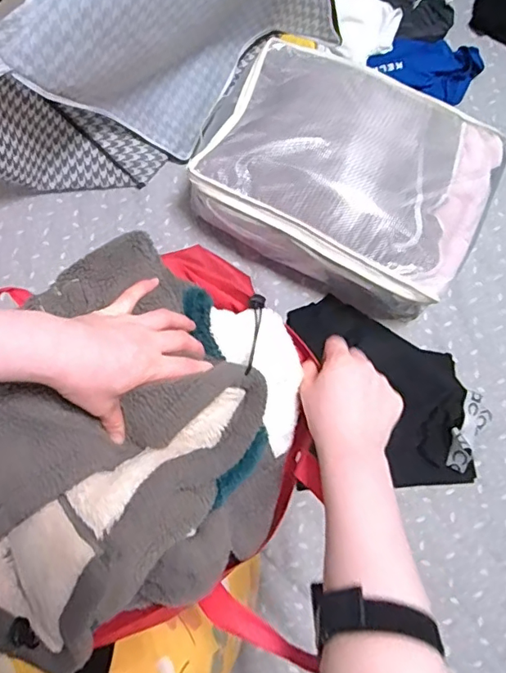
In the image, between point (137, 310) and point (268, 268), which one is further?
point (268, 268)

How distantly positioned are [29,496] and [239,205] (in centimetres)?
48.5

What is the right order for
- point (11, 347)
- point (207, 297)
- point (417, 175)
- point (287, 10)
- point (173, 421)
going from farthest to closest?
1. point (287, 10)
2. point (417, 175)
3. point (207, 297)
4. point (173, 421)
5. point (11, 347)

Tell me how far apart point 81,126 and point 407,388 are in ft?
2.320

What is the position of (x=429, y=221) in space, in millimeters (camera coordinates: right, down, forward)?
(255, -172, 718)

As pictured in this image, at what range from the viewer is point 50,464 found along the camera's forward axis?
39.8cm

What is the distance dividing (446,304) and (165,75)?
639 mm

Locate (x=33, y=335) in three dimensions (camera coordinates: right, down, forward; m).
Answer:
(-0.160, -0.003, 0.358)

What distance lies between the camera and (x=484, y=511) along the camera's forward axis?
84.7 centimetres

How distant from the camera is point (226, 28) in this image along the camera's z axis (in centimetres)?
79.7

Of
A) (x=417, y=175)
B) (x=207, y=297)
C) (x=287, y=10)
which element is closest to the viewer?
(x=207, y=297)

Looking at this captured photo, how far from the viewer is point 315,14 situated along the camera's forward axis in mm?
761

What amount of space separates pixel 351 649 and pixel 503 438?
0.601 meters

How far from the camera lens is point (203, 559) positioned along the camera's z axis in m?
0.454

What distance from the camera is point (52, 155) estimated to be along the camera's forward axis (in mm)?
837

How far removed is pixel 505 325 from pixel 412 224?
29.5cm

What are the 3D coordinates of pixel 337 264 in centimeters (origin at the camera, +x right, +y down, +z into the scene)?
(12.5, -11.2, 73.8)

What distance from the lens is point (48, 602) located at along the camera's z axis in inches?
16.06

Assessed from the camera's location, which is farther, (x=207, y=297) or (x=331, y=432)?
(x=207, y=297)

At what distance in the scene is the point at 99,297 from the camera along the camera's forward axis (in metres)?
0.452

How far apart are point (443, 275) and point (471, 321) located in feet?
0.620

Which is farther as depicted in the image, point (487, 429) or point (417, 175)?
point (487, 429)

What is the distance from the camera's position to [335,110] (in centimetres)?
71.4
